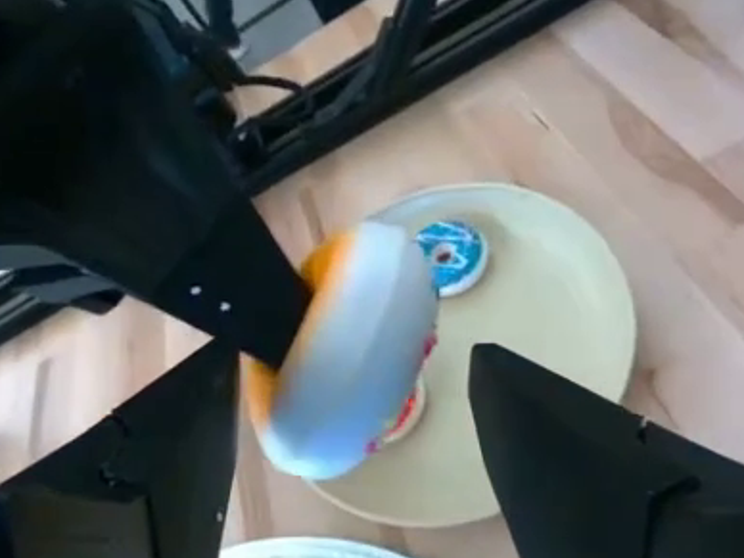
Is the part of the beige plate at pixel (x=545, y=307) lost if only the left half of the frame is kept?
1) no 2) yes
2
If the frame were rotated by two half-turns, where would the orange-glazed donut at pixel (x=321, y=403) sit relative to the blue donut at pixel (x=451, y=242), right or left?
1) right 2) left
2
To separate the blue donut at pixel (x=451, y=242) from the gripper, is it good advice to move the blue donut at pixel (x=451, y=242) toward the camera image's left?
1) yes 2) no
2
